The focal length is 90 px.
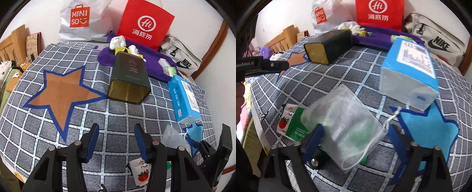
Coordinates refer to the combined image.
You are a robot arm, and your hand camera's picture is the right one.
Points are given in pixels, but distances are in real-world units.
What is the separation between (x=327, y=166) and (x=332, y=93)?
0.373 feet

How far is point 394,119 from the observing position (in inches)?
4.62

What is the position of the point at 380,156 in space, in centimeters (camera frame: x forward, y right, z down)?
(9.5, 3.0, 6.9)

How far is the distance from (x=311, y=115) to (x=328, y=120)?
0.100 ft

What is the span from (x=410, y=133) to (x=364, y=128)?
0.216ft

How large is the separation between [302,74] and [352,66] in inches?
4.89

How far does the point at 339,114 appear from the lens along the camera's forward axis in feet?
0.420

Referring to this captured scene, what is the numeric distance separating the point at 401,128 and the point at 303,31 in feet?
3.218

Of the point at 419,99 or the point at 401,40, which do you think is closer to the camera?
the point at 419,99

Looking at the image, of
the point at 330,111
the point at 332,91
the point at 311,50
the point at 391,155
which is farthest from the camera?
the point at 311,50

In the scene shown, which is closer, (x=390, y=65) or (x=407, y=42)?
(x=390, y=65)

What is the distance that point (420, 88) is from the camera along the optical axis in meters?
0.096

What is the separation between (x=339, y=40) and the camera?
18.7 centimetres

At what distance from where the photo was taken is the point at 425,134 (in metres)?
0.099

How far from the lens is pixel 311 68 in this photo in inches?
7.90

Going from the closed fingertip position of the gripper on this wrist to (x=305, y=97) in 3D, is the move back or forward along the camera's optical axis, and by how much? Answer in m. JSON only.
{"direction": "forward", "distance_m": 0.020}

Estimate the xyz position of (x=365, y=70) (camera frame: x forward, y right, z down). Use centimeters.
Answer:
(17.9, 2.0, -6.1)

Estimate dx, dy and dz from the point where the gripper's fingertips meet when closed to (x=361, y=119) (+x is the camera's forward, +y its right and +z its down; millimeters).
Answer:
(-8, 7, -11)

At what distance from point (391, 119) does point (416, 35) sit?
410 millimetres

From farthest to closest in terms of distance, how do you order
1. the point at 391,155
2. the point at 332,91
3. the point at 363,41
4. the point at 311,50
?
the point at 363,41
the point at 311,50
the point at 332,91
the point at 391,155

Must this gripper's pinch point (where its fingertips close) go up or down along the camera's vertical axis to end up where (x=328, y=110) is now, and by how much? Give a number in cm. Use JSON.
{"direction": "up", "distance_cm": 2.2}

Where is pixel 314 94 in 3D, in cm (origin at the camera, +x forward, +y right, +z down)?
(15.2, -7.4, -1.2)

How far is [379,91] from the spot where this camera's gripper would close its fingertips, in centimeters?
6.5

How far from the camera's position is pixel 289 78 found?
0.612ft

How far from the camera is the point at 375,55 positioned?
0.215m

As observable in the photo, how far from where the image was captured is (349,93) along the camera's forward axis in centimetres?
14.7

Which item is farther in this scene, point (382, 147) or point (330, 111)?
point (330, 111)
